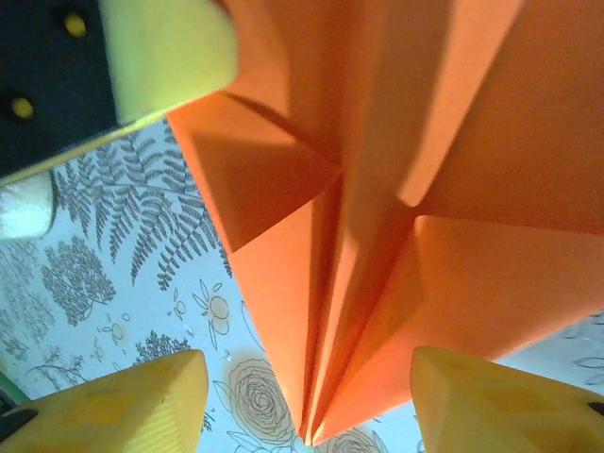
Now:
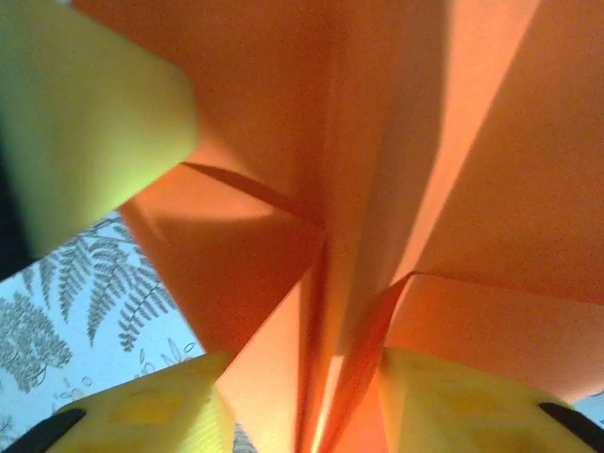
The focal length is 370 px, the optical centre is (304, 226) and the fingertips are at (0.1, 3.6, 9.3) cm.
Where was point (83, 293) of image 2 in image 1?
[130, 236]
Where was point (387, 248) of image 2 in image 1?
[390, 186]
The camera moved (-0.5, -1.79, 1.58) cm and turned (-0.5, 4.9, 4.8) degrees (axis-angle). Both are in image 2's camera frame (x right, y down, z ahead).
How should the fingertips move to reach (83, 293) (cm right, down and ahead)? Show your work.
Match in image 1: (130, 236)
Lens distortion: small
With the camera's turn undone = (130, 236) rotated by (0.5, -4.9, -4.8) degrees = (91, 250)
Parallax in y = 250 - 293 = -43 px
Pixels from centre = 250 - 226 = 24 px
Depth = (focal length * move down - pixels from centre * move ahead) / parallax = (370 * (-1.79) - 24 * 1.58) / (-43) = (-662.3 - 37.92) / (-43) = -700.22 / (-43) = 16.3 cm
Right of the camera: about -9.9 cm
Down from the camera: about 3.0 cm
Offset = (right, down, depth) - fingertips = (-9.9, 3.0, 16.3) - (0.1, 3.6, 9.3) = (-10.0, -0.6, 7.0) cm
If I closed now, would that point be between the fingertips? no
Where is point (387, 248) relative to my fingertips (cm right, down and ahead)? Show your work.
Match in image 1: (390, 186)
Lens distortion: small
With the camera's turn undone = (390, 186) rotated by (0.5, -4.9, -4.8) degrees = (354, 178)
Parallax in y = 178 - 248 = -70 px
Pixels from centre = 178 - 226 = -48 px
Depth = (focal length * move down - pixels from centre * move ahead) / parallax = (370 * (-1.79) - (-48) * 1.58) / (-70) = (-662.3 - (-75.84)) / (-70) = -586.46 / (-70) = 8.4 cm
Right of the camera = (x - centre x) * depth / focal length = (387 - 304) * 8.4 / 370 = 1.9 cm
Down from the camera = (y - centre y) * depth / focal length = (248 - 226) * 8.4 / 370 = 0.5 cm
Offset = (right, down, depth) - fingertips = (1.9, 0.5, 8.4) - (0.1, 3.6, 9.3) = (1.8, -3.1, -0.9) cm
If I closed now, would that point be between the fingertips? no
